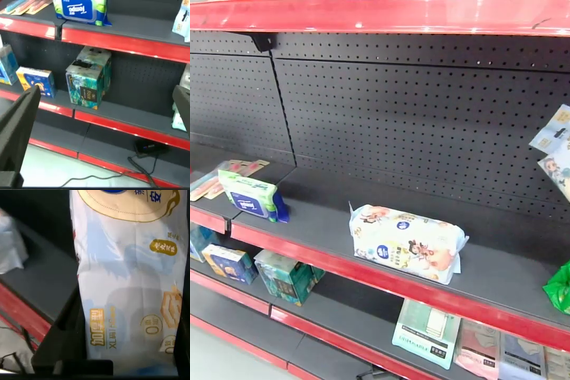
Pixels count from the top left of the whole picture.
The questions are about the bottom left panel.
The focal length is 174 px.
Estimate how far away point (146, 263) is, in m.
0.08
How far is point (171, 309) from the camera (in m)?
0.08
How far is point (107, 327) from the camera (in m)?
0.08
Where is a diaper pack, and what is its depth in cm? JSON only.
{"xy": [129, 295], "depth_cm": 8.1}
